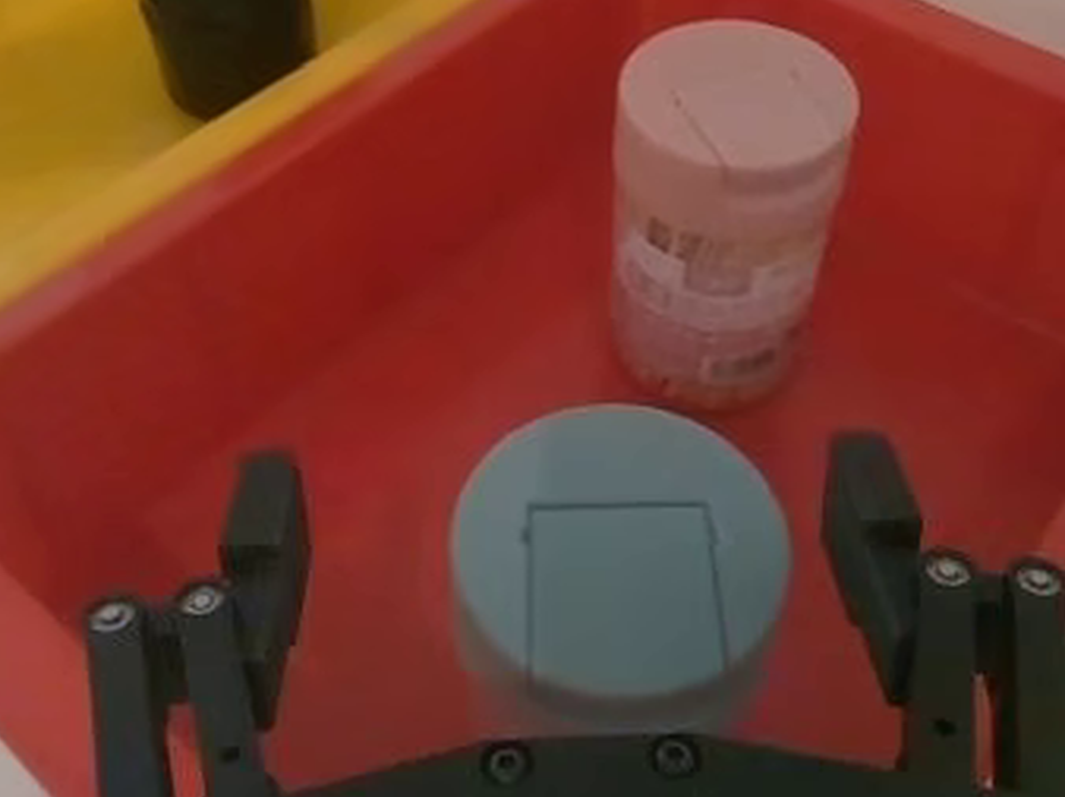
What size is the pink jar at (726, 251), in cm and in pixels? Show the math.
Physical span ≈ 8.8 cm
Endpoints: (715, 408), (743, 22)
Apparent span = √((743 - 715)² + (408 - 22)²) = 387 px
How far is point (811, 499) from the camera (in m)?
0.272
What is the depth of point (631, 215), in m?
0.259
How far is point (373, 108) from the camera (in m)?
0.272
